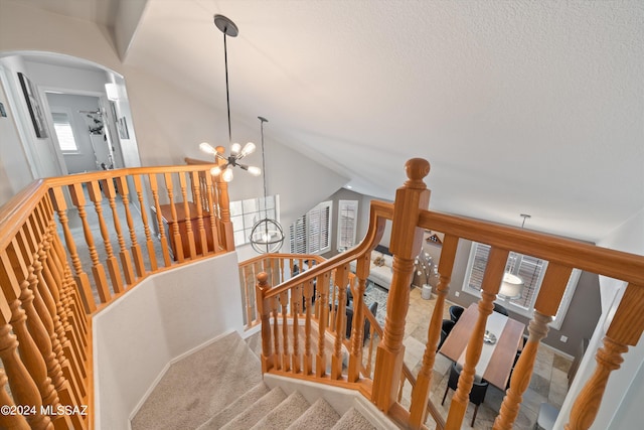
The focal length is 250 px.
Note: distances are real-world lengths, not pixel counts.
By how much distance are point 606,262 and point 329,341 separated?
3116mm

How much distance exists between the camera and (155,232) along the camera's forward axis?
12.3 feet

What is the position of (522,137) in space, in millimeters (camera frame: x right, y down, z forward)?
(1236, -477, 1512)

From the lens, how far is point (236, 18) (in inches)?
66.4

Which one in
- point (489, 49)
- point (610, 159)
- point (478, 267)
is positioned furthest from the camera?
point (478, 267)

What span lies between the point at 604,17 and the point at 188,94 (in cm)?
439

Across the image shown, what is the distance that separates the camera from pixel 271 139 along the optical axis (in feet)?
16.2

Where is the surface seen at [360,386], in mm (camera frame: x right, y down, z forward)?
(196, 867, 1244)

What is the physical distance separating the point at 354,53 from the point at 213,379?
2977 mm

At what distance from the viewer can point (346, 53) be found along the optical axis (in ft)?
4.98

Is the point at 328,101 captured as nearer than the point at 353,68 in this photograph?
No

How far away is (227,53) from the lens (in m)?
2.21

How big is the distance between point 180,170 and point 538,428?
5492 mm

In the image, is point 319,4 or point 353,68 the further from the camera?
point 353,68

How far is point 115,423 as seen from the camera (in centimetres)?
151

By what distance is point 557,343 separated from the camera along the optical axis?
512 cm

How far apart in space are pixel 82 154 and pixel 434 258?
33.0ft

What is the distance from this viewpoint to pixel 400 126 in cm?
204

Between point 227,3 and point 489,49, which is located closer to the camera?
point 489,49

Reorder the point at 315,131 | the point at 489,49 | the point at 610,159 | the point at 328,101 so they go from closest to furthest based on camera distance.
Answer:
the point at 489,49
the point at 610,159
the point at 328,101
the point at 315,131

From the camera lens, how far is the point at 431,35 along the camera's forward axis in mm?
1146

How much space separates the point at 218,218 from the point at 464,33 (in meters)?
2.49

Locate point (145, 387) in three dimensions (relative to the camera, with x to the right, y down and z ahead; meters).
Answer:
(-1.51, 1.47, 2.10)
